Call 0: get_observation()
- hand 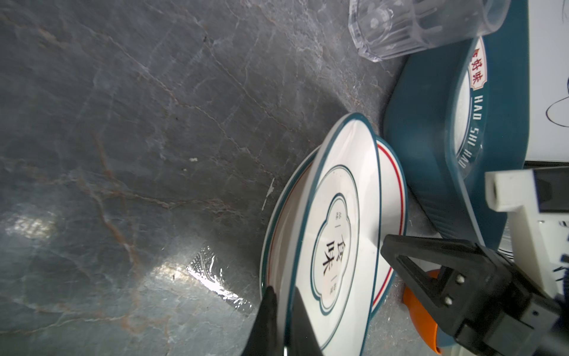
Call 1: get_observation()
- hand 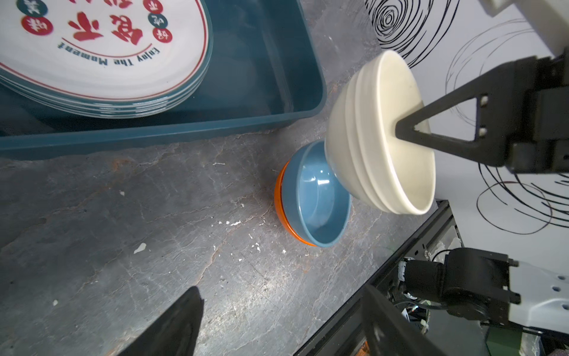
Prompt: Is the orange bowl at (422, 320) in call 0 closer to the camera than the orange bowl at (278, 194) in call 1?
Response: Nope.

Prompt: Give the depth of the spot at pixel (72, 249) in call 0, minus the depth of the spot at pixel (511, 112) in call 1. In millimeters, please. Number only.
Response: -37

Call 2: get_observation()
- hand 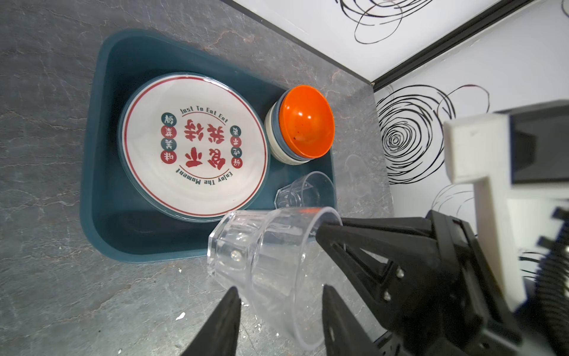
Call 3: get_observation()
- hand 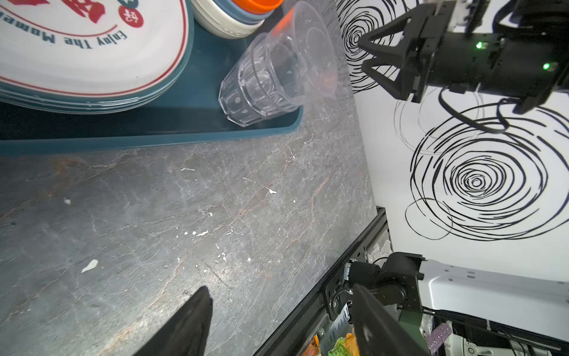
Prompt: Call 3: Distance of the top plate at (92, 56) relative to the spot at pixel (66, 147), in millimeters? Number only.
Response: 94

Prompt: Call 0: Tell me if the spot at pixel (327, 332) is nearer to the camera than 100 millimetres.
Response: Nope.

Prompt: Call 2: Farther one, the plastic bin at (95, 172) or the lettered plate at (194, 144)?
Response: lettered plate

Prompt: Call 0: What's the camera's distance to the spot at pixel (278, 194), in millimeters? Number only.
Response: 163

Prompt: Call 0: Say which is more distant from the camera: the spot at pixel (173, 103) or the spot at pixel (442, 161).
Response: spot at pixel (442, 161)

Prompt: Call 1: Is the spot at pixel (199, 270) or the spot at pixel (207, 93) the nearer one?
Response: spot at pixel (199, 270)

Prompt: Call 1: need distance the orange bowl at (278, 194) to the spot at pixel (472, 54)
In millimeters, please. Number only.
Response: 578

